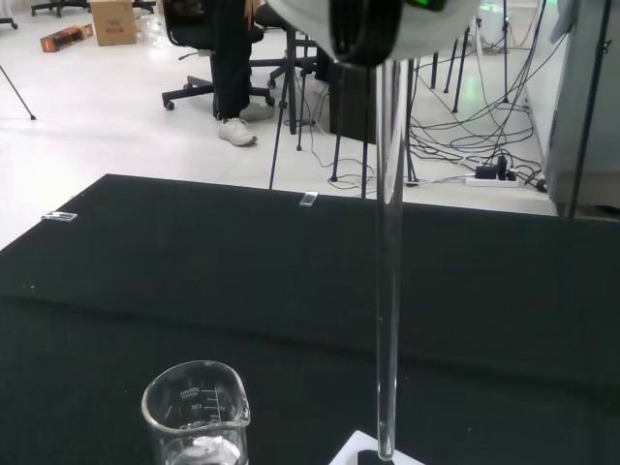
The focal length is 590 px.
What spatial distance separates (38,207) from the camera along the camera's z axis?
8.308ft

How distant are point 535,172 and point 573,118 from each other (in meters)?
0.465

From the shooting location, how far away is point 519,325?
2.038 ft

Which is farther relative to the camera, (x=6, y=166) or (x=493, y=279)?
(x=6, y=166)

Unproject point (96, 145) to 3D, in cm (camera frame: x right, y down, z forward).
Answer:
(-113.5, -46.1, 312.6)

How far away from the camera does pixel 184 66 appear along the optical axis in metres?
4.452

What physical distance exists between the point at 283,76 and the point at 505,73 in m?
1.515

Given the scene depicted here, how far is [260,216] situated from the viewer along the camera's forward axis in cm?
83.6

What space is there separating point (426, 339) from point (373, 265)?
0.144 metres

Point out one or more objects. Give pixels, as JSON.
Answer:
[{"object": "beaker", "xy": [197, 417]}, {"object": "rod", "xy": [389, 271]}]

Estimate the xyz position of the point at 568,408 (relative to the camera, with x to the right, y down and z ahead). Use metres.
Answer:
(0.222, 0.153, 0.521)

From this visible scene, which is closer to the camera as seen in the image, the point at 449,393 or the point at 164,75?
the point at 449,393

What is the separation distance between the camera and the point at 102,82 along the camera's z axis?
409.4 centimetres

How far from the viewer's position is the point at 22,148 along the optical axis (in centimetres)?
309.0

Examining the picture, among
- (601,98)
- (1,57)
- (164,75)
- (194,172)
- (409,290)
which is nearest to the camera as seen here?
(409,290)

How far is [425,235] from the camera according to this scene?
0.783 metres

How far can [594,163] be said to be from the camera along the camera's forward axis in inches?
91.04

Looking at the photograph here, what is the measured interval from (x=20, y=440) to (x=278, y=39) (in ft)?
15.661
